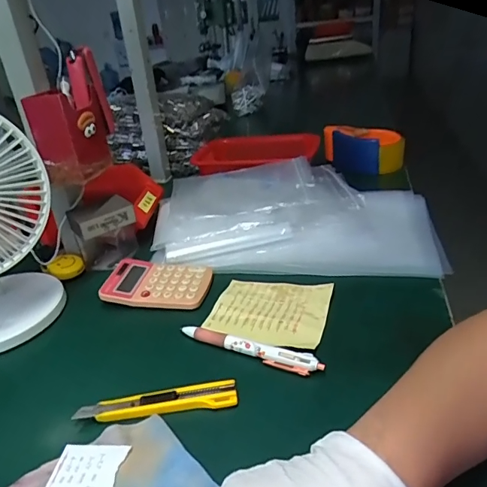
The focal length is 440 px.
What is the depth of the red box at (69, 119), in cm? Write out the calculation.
Edges: (71, 51), (109, 166)
True size across the view ≈ 14.0 cm
Apparent size = √((109 - 71)² + (166 - 51)²) = 121 px
Depth = focal length · true size / apparent size = 440 · 14.0 / 121 = 50.9 cm
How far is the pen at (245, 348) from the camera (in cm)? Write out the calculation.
Edges: (181, 332), (325, 368)
True size across the view ≈ 13.5 cm
Apparent size = √((325 - 181)² + (368 - 332)²) = 148 px
Depth = focal length · true size / apparent size = 440 · 13.5 / 148 = 40.1 cm
